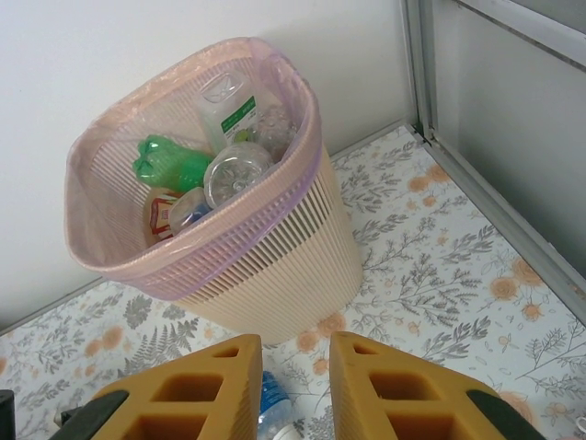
[request] Where along the depth axis is the spot at (79, 208), counting from the camera? Answer in a sentence.
[reply] The spot at (79, 208) lies at roughly 34 cm from the camera.
[request] Of the two, the spot at (347, 56) and the spot at (271, 406), which is closest to the camera? Answer in a sentence.
[reply] In the depth comparison of the spot at (347, 56) and the spot at (271, 406), the closer one is the spot at (271, 406).
[request] Estimate the distance from the camera to the spot at (557, 86). Answer in a sentence.
[reply] The camera's distance to the spot at (557, 86) comes out to 45 cm.
[request] Quick one: depth of the spot at (224, 87)? Answer in a sentence.
[reply] The distance between the lens and the spot at (224, 87) is 39 cm.
